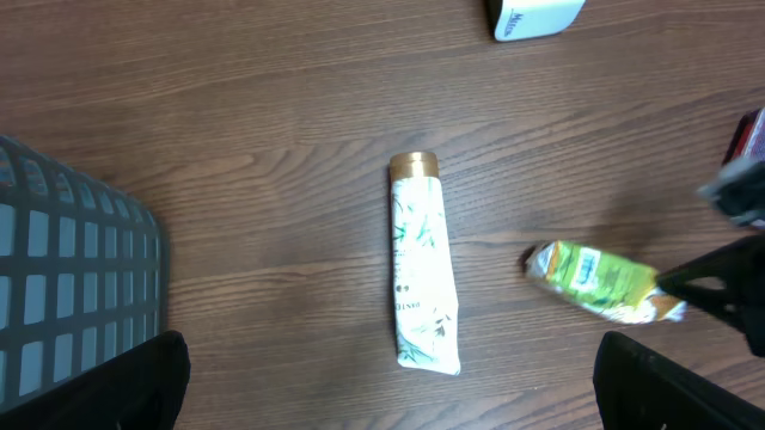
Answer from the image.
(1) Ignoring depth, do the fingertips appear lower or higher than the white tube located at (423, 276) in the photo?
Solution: lower
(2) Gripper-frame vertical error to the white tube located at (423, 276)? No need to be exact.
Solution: down 0.13m
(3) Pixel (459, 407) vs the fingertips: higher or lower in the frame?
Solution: lower
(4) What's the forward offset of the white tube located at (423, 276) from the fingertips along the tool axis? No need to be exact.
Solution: ~0.22m
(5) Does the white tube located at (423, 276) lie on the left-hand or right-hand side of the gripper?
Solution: right
